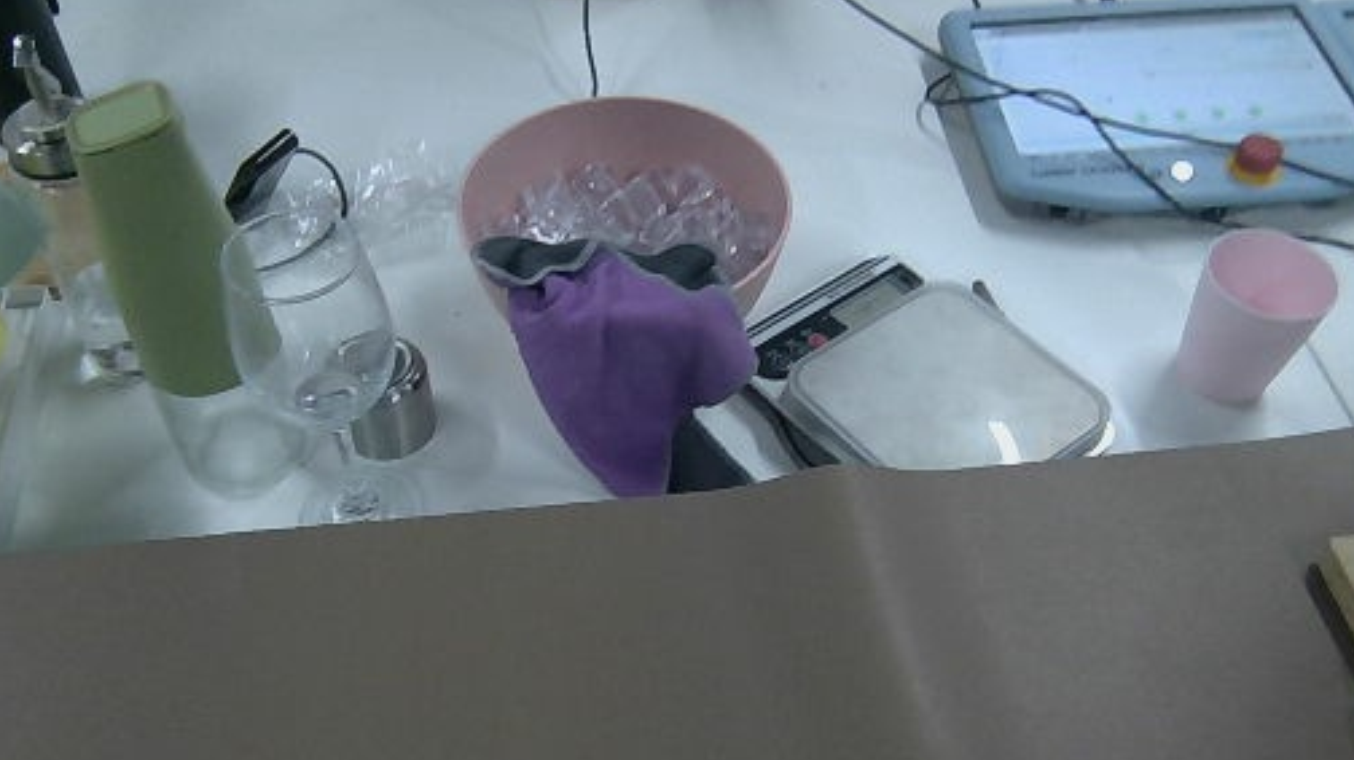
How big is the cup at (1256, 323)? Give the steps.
Real size: about 10.4 cm
Edge pixels: (1230, 402), (1286, 234)
Size in pixels = sqrt((1286 - 1230)^2 + (402 - 234)^2) = 177 px
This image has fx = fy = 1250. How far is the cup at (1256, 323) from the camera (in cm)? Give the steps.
Distance from the camera = focal length * real size / size in pixels = 1250 * 10.4 / 177 = 73.4 cm
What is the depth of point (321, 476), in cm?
73.0
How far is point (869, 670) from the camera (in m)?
0.539
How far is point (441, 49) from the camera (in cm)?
99.1
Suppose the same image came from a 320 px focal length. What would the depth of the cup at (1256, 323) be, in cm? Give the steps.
Distance from the camera = focal length * real size / size in pixels = 320 * 10.4 / 177 = 18.8 cm
